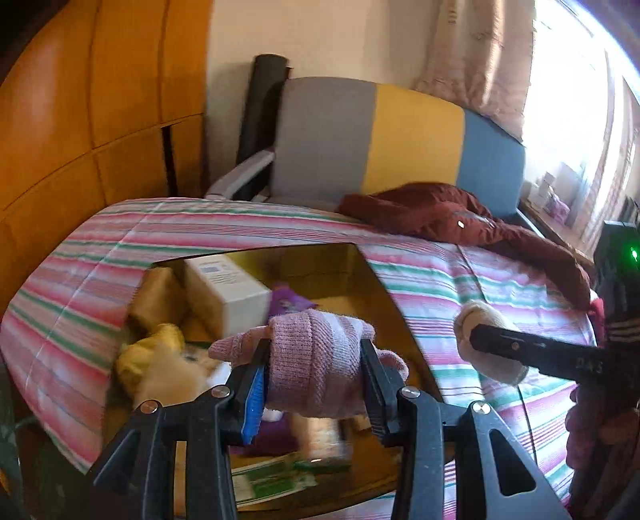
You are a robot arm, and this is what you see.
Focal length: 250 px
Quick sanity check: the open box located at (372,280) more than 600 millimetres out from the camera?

No.

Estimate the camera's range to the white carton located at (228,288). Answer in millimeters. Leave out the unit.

222

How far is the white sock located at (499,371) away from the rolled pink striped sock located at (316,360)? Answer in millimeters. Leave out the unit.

157

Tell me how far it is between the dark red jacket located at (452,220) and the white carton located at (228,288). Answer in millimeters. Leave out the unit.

406

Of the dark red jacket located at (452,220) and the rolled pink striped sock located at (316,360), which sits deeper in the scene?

dark red jacket

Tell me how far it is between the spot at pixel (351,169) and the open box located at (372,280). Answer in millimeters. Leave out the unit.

749

